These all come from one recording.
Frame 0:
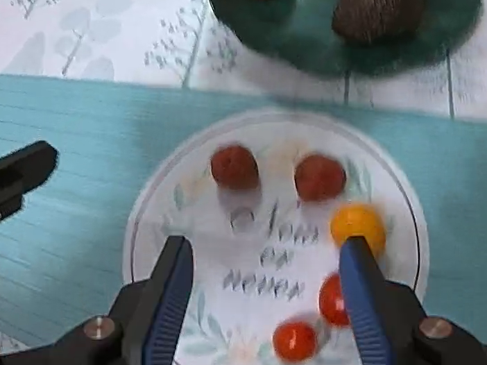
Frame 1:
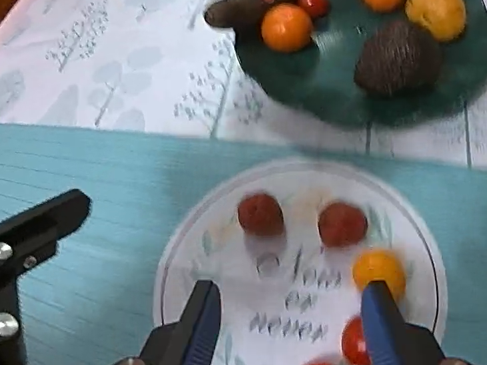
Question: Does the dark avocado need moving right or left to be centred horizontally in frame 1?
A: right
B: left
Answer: B: left

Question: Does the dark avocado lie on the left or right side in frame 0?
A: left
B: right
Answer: B: right

